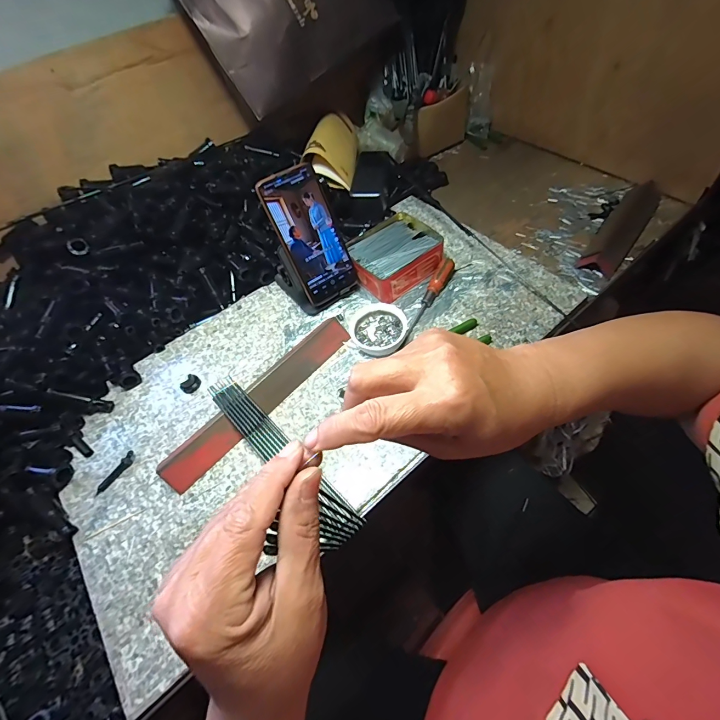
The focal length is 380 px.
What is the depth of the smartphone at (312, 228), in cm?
49.7
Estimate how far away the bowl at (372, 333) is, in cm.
49.8
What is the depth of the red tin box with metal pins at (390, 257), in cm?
56.4
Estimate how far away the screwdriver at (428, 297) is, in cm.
52.1
